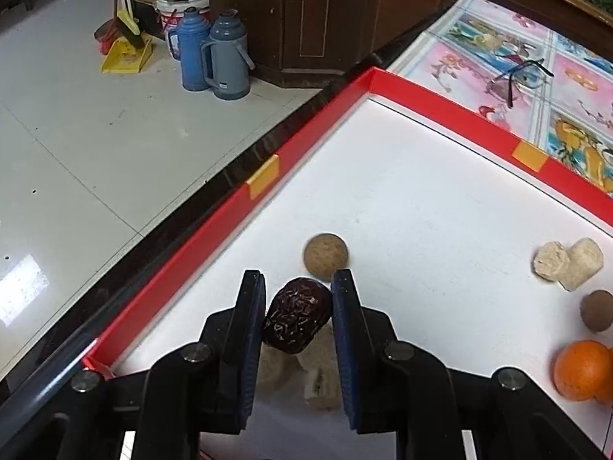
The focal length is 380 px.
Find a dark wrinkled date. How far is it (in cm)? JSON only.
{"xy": [299, 311], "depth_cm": 11.4}
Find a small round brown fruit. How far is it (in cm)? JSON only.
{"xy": [326, 251], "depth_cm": 16.8}
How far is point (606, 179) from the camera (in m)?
0.259
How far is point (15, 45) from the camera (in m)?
1.981
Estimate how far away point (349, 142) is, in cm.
24.5
